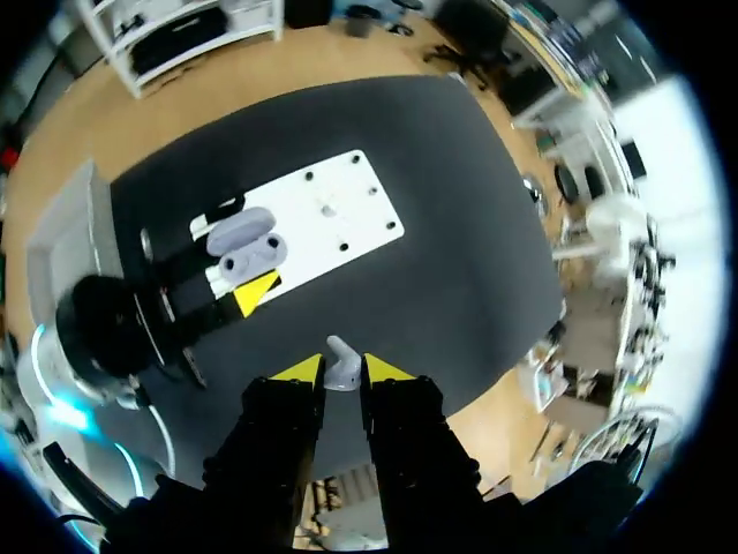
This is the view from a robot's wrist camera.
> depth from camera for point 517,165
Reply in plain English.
It's about 1392 millimeters away.
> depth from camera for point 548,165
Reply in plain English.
It's about 1502 millimeters away.
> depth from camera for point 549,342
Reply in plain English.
It's about 931 millimeters away.
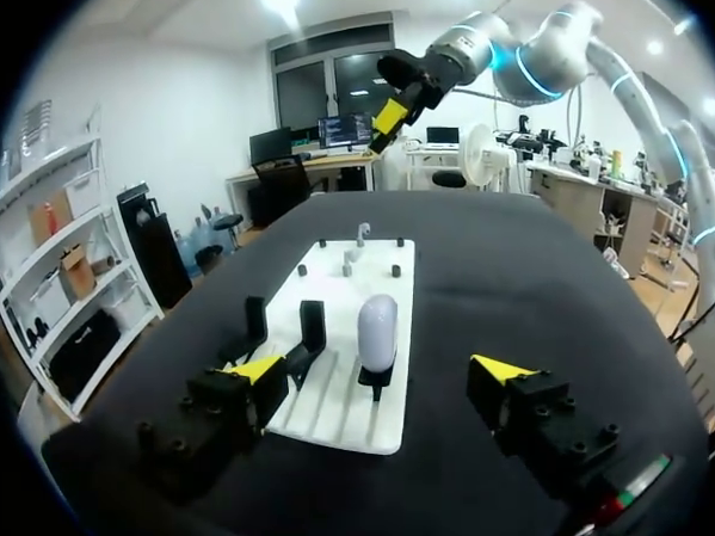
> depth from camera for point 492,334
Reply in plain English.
It's about 198 millimeters away.
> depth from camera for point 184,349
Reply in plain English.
It's about 223 millimeters away.
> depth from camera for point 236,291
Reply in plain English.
It's about 316 millimeters away.
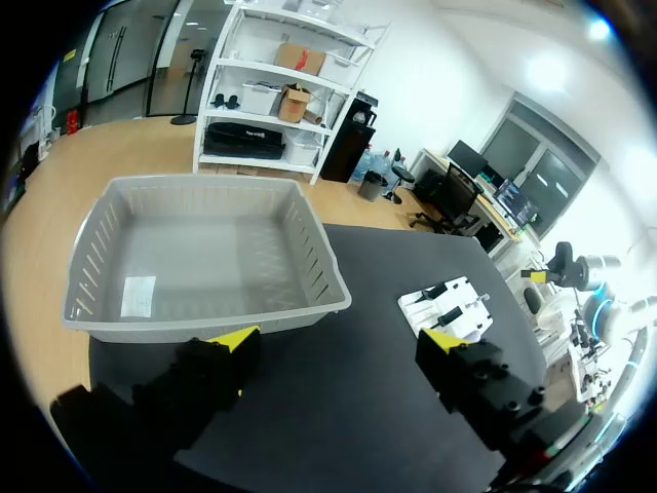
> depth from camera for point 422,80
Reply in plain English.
It's about 1779 millimeters away.
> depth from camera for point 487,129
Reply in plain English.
It's about 2433 millimeters away.
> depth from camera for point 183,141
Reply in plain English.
It's about 1709 millimeters away.
